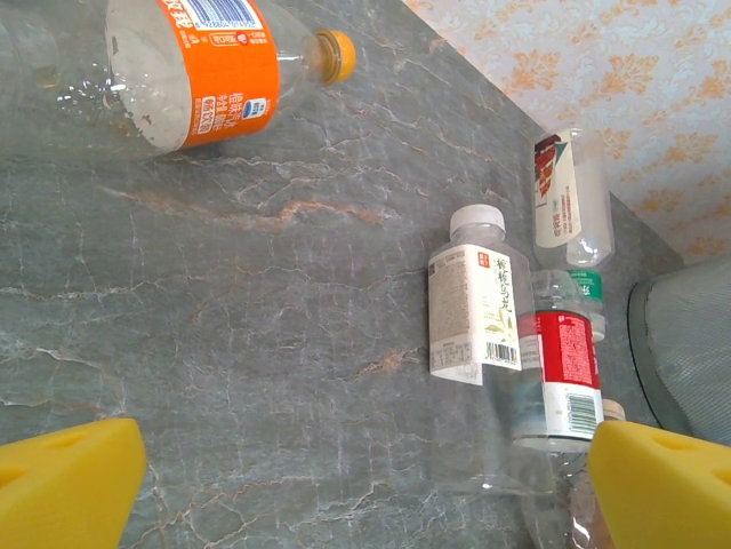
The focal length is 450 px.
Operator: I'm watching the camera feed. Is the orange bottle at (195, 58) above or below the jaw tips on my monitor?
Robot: above
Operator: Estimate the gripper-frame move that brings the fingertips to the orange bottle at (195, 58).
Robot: left: 7.1 centimeters, up: 7.2 centimeters, forward: 13.4 centimeters
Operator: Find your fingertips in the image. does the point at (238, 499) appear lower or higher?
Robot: lower
